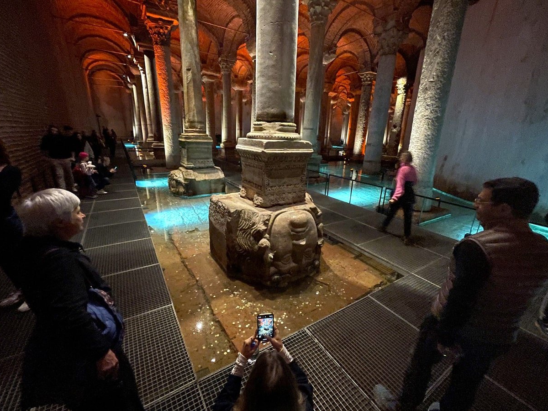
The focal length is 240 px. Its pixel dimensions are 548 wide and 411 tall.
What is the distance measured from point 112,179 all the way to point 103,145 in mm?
9403

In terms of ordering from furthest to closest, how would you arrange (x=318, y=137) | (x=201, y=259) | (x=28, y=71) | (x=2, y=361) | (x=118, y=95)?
(x=118, y=95)
(x=318, y=137)
(x=28, y=71)
(x=201, y=259)
(x=2, y=361)

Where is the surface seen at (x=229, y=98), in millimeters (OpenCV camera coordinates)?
(-2761, -6605, 15030)

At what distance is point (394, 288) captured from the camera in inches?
110

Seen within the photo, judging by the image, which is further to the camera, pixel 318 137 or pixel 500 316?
pixel 318 137

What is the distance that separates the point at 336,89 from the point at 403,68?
10274mm

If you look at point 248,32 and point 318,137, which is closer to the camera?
point 248,32

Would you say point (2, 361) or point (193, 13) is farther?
point (193, 13)

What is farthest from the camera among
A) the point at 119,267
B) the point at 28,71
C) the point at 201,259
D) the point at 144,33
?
the point at 144,33

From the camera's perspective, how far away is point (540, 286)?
3.70ft

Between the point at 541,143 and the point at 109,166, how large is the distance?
13.1m

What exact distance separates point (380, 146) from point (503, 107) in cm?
393

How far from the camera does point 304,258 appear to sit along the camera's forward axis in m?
3.06

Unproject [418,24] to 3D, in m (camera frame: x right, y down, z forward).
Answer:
(6.86, -8.55, 11.21)

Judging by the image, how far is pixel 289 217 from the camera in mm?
2908

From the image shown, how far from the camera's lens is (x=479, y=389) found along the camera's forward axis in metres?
1.66

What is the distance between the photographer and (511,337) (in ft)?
3.97

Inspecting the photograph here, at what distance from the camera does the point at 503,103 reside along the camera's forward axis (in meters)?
6.31

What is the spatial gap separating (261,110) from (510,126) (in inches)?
282

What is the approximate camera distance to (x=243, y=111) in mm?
28796

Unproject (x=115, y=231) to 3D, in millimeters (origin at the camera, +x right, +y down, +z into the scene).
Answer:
(-2571, 420, 3995)

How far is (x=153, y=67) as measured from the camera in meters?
10.8

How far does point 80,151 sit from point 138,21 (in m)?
7.94
